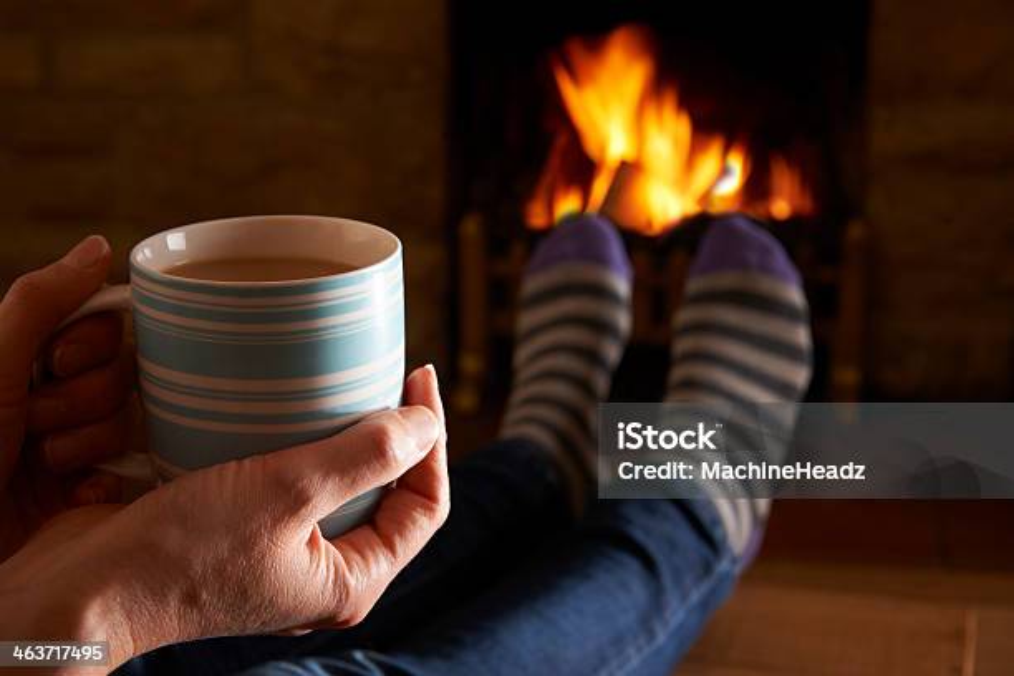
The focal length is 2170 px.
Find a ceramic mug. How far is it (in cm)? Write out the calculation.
Location: (264, 342)
Opposite edges: (138, 371), (403, 309)
Apparent span = sqrt((403 - 138)**2 + (371 - 309)**2) = 272 px
True span ~ 9.6 cm
Distance = focal length * true span / apparent span = 2170 * 9.6 / 272 = 76.6 cm
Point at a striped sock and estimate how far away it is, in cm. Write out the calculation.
Location: (743, 353)
Opposite edges: (739, 217), (746, 559)
Apparent span = sqrt((746 - 739)**2 + (559 - 217)**2) = 342 px
True span ~ 20.1 cm
Distance = focal length * true span / apparent span = 2170 * 20.1 / 342 = 127.5 cm
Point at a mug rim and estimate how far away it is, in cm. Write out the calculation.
Location: (262, 284)
Opposite edges: (130, 257), (398, 244)
Apparent span = sqrt((398 - 130)**2 + (257 - 244)**2) = 268 px
True span ~ 9.4 cm
Distance = focal length * true span / apparent span = 2170 * 9.4 / 268 = 76.1 cm
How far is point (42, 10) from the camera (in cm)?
149.2
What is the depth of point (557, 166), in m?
1.491
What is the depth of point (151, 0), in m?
1.479
